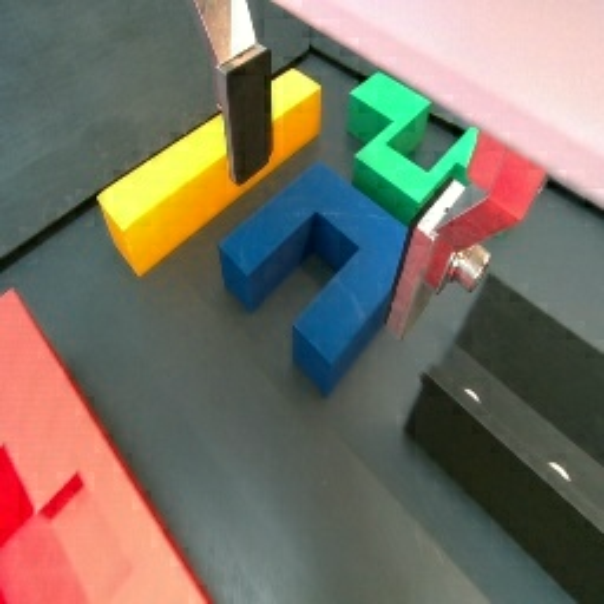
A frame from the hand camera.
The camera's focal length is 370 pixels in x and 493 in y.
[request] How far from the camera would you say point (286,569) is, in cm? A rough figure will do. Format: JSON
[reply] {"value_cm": 18}
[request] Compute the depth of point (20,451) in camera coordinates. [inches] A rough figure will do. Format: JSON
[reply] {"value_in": 6}
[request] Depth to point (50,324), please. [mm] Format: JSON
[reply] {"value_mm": 251}
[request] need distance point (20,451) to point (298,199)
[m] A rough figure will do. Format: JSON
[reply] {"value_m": 0.20}
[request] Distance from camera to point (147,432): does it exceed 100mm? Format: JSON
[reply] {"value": true}
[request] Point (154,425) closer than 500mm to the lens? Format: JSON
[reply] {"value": true}
